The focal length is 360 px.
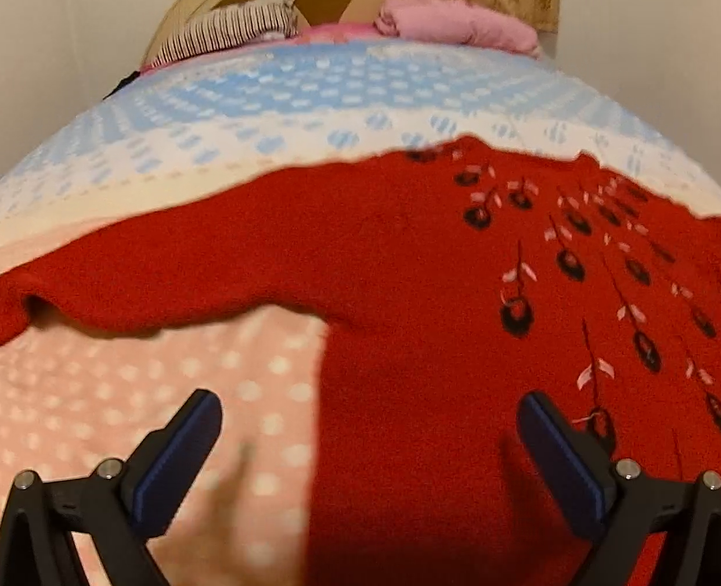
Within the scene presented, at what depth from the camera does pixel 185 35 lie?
3.390ft

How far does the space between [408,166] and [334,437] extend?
0.794ft

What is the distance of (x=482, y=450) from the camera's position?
12.9 cm

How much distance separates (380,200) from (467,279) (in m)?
0.098

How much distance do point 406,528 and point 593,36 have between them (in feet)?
7.136

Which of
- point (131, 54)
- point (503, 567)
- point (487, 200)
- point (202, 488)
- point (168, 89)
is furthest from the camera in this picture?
point (131, 54)

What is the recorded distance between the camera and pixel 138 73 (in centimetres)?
127.0

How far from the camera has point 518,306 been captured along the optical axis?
0.606ft

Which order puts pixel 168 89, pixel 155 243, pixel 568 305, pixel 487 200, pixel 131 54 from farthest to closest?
pixel 131 54
pixel 168 89
pixel 487 200
pixel 155 243
pixel 568 305

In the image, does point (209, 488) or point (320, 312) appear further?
point (320, 312)

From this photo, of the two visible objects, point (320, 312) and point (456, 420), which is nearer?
point (456, 420)

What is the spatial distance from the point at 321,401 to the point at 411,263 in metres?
0.101

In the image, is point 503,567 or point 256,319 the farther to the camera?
point 256,319

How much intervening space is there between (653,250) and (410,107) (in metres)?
0.355

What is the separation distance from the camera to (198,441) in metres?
0.088

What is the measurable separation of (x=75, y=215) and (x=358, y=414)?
36.2 centimetres

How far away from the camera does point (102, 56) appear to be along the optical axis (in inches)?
47.80

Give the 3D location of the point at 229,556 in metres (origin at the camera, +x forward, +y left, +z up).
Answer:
(0.101, 0.050, -0.100)

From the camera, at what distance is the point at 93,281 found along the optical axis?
205 mm

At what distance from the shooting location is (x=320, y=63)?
65.2 centimetres

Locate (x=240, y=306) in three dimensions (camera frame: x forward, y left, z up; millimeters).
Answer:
(191, 67, -8)

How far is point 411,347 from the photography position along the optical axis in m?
0.168

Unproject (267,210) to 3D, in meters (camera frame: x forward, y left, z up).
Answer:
(0.253, 0.069, 0.061)
